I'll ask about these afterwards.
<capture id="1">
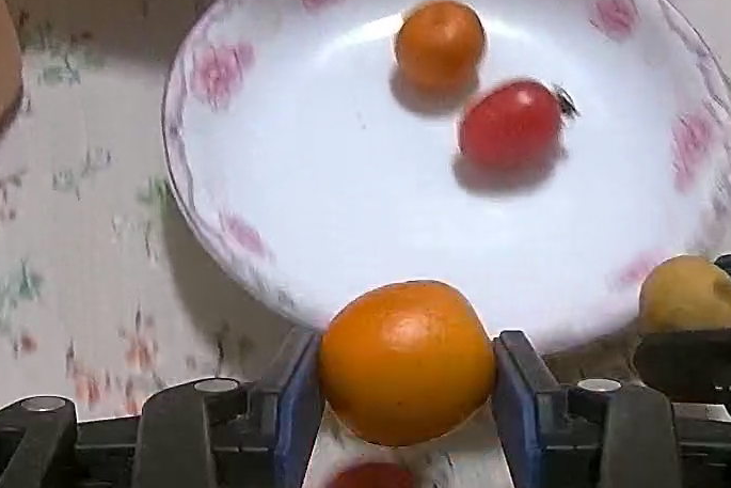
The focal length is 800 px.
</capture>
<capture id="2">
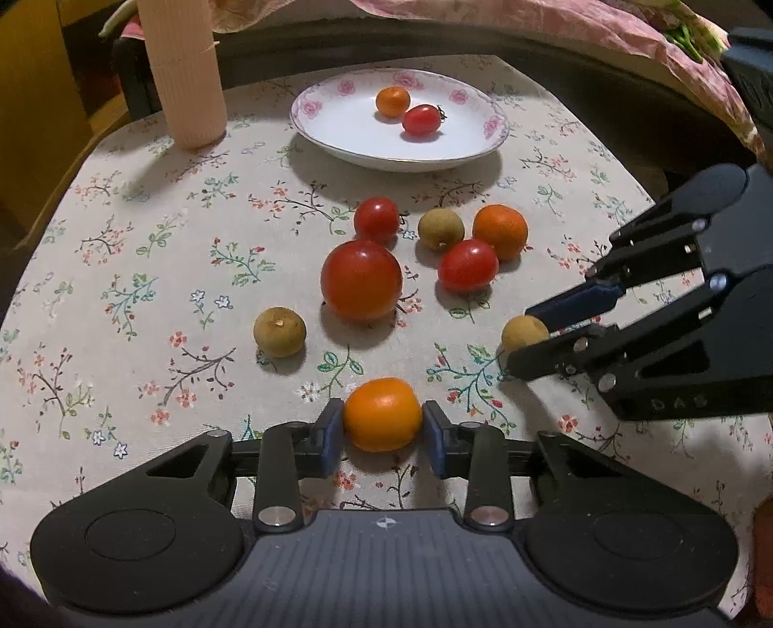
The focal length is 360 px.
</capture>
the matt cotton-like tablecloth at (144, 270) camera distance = 8 in
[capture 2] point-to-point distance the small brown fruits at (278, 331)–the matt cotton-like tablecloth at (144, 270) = 5 in
